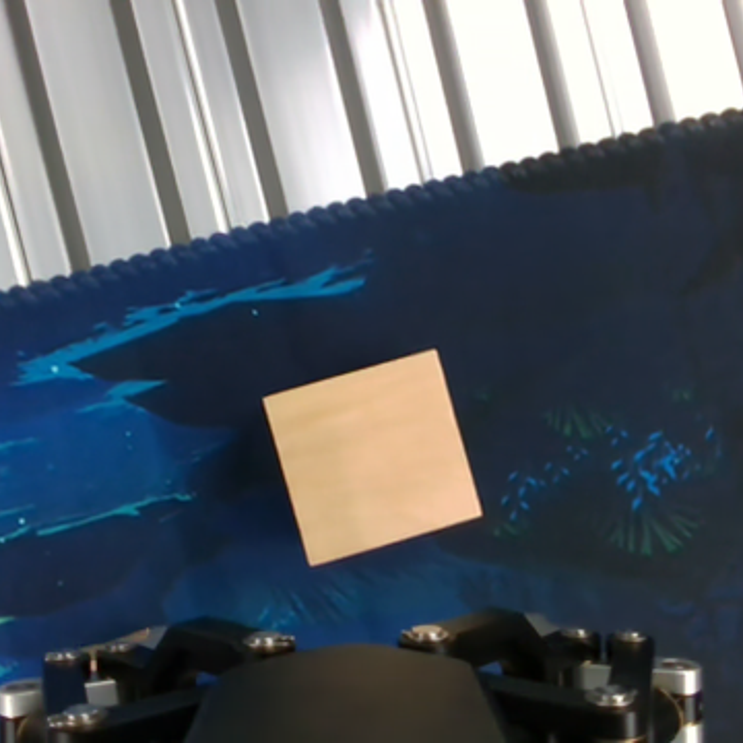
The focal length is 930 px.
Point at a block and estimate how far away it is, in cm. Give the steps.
Position in the image: (366, 430)
Opposite edges: (287, 482), (458, 433)
Apparent span = sqrt((458 - 287)^2 + (482 - 433)^2) = 178 px
Actual span: about 6.0 cm
Distance from the camera = focal length * actual span / apparent span = 930 * 6.0 / 178 = 31.3 cm
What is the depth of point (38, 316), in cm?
36.5
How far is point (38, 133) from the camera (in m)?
0.366
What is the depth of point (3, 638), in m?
0.362
